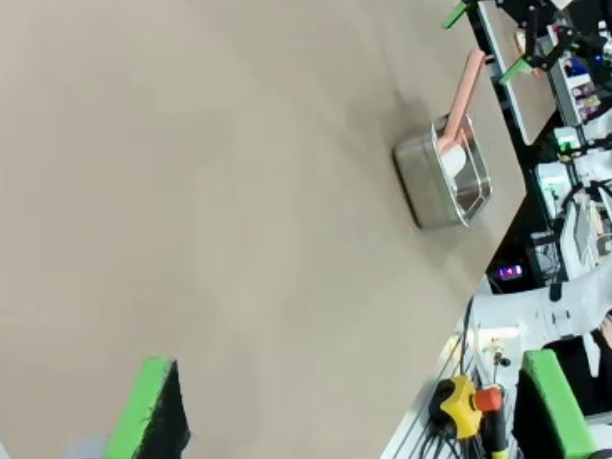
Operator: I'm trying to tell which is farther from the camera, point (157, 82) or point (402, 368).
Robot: Of point (157, 82) and point (402, 368), the one farther from the camera is point (402, 368).
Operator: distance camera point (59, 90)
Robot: Looking through the camera, point (59, 90) is about 31.5cm away.
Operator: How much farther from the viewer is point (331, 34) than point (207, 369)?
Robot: The distance from the camera to point (331, 34) minus the distance to point (207, 369) comes out to 25.6cm.
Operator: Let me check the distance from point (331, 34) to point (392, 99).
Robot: The distance separating point (331, 34) and point (392, 99) is roughly 13.5cm.
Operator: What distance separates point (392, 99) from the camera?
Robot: Looking through the camera, point (392, 99) is about 71.9cm away.
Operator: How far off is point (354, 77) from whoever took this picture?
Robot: Point (354, 77) lies at roughly 64.2cm from the camera.
